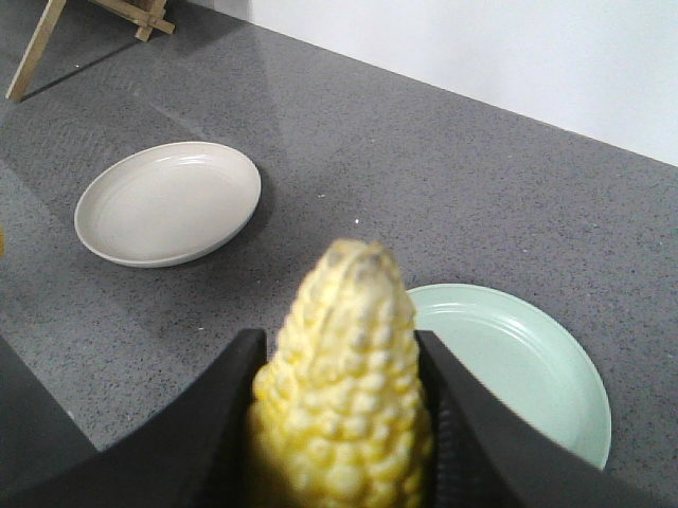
The camera sees the surface at [11, 211] at a depth of 610 mm.
Between the surface at [279, 38] and the surface at [466, 429], the nearer to the camera turns out to be the surface at [466, 429].
Measured point to point, the surface at [228, 309] and the surface at [470, 460] are 432 mm apart.
